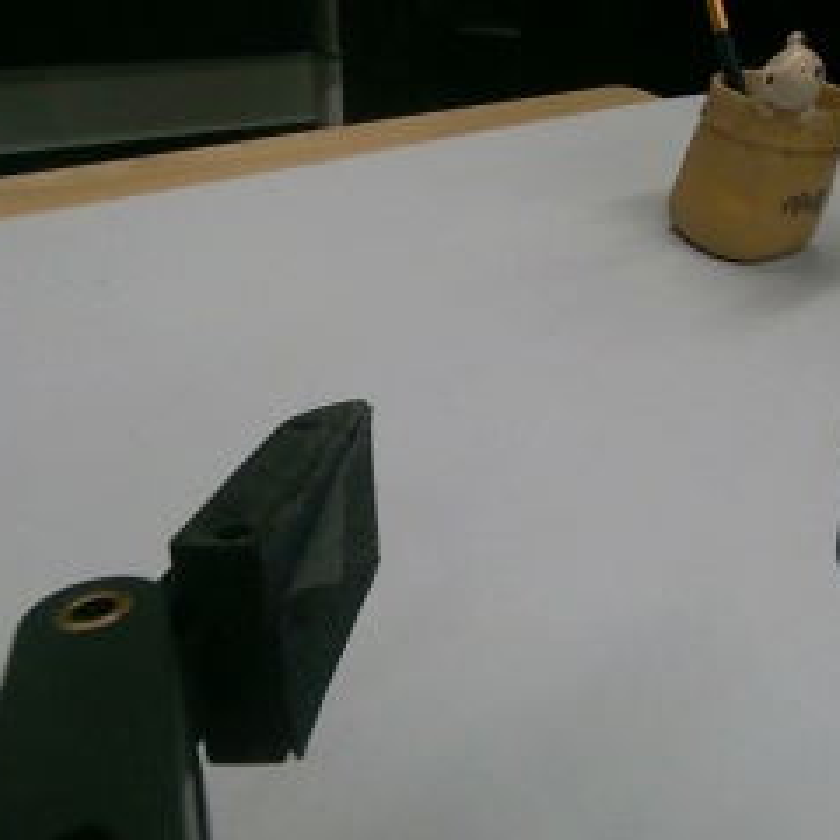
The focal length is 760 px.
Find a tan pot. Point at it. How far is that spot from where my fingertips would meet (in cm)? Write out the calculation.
Where the fingertips would meet: at (604, 464), depth: about 11.2 cm
Tan pot: at (754, 183), depth: about 36.4 cm
Forward = object depth - fingertip depth = 36.4 - 11.2 = 25.2 cm
Right of the fingertips: about 9.6 cm
Down from the fingertips: about -12.0 cm
Total distance = sqrt(forward^2 + right^2 + down^2) = sqrt(25.2^2 + 9.6^2 + (-12.0)^2) = 29.5 cm
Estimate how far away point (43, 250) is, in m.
0.319
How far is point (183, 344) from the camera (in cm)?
27.9
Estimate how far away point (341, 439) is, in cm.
8.9
